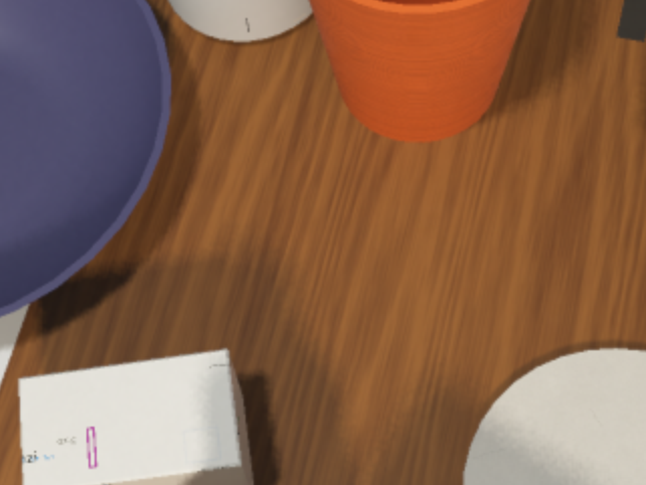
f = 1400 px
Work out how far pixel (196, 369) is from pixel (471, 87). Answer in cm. 13.5
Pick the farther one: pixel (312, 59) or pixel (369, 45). pixel (312, 59)
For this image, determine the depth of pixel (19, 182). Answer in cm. 50.6
